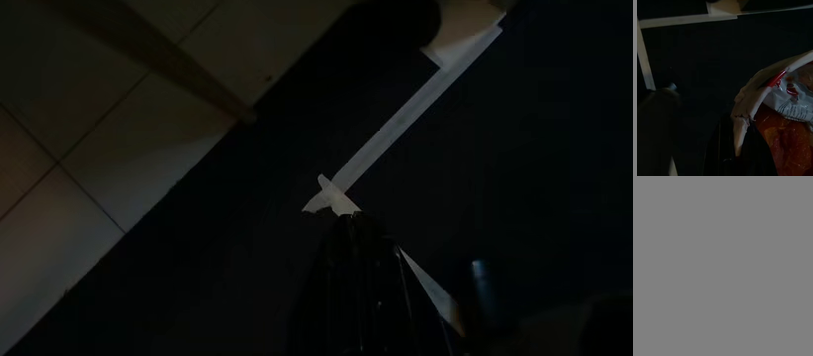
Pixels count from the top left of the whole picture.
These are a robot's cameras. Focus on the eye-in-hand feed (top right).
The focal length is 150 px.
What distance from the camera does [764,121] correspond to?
12.2 centimetres

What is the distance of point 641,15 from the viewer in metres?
0.60

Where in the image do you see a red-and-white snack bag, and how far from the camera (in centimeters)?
(793, 120), 13.7 centimeters

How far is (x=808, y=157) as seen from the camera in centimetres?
13.8

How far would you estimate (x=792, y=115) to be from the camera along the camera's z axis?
0.12 m

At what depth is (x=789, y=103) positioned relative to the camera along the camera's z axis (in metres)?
0.12

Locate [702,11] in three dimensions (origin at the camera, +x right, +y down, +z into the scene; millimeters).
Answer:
(-101, -345, 660)

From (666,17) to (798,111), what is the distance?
0.67m

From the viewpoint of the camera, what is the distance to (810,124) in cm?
14.5

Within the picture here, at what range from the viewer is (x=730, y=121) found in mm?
80

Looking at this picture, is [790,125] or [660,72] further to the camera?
[660,72]

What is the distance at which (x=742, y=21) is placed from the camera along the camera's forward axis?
27.94 inches

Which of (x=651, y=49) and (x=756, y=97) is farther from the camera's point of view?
(x=651, y=49)

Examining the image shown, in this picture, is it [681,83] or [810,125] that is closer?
[810,125]

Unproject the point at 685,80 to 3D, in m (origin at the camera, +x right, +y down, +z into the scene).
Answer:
(-0.176, -0.036, 0.666)

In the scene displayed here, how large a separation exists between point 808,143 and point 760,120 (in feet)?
0.20

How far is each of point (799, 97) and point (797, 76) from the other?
18 mm

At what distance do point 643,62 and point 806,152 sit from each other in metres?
0.66
